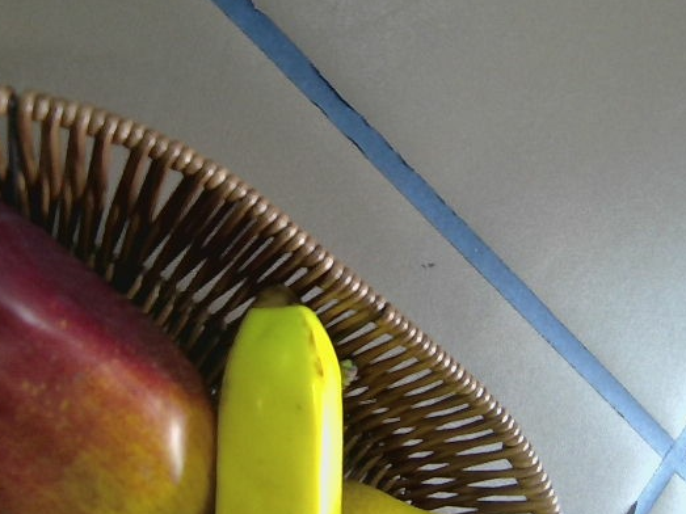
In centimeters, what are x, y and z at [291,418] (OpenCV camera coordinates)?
(-1.2, 3.8, 14.1)

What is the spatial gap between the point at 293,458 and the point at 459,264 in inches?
4.68

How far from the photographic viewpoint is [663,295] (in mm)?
275

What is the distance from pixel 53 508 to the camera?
0.13 meters

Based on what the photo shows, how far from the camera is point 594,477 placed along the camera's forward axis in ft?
0.87

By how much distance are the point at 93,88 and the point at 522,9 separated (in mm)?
163

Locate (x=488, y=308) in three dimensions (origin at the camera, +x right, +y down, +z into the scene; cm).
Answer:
(5.7, 2.0, 24.0)

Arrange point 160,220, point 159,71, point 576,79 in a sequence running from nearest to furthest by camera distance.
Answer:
point 160,220 → point 159,71 → point 576,79

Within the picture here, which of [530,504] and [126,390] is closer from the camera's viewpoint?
[126,390]

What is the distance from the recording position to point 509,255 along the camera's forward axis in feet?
0.80

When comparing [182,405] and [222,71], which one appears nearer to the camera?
[182,405]

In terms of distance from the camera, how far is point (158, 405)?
0.14m

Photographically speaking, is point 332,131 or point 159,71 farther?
point 332,131

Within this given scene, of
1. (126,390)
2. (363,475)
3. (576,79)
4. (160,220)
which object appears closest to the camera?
(126,390)

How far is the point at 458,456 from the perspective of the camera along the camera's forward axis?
7.96 inches

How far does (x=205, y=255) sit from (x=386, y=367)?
6.4 centimetres

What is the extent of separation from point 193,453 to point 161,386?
0.02 m

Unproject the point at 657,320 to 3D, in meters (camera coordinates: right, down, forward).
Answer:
(0.139, 0.028, 0.274)

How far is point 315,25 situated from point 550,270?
0.438 feet

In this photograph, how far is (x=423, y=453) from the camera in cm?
20.9

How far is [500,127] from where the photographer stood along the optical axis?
0.783ft

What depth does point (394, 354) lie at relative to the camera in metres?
0.18

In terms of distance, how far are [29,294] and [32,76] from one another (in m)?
0.08
